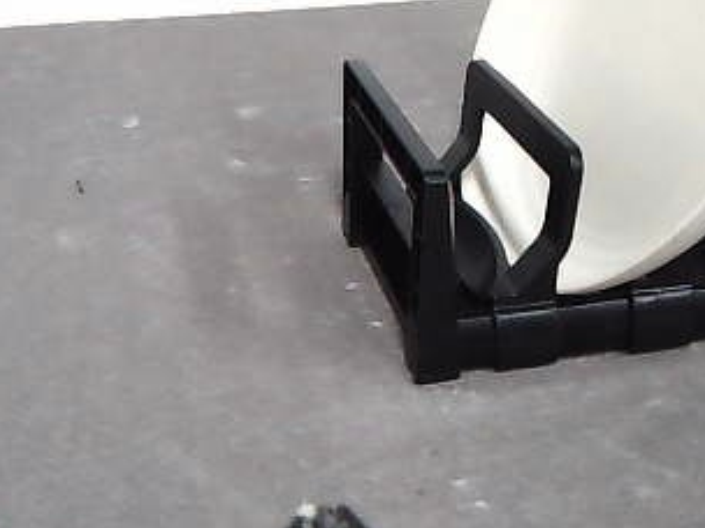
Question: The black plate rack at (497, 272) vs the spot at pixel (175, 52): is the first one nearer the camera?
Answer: Yes

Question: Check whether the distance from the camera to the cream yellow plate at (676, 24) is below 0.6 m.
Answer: Yes

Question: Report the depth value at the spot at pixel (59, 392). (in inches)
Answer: 14.1 in

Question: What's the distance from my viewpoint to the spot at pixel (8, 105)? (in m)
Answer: 0.598 m

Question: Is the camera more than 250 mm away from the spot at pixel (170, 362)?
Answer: Yes

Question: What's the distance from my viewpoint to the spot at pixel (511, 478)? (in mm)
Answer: 322 mm

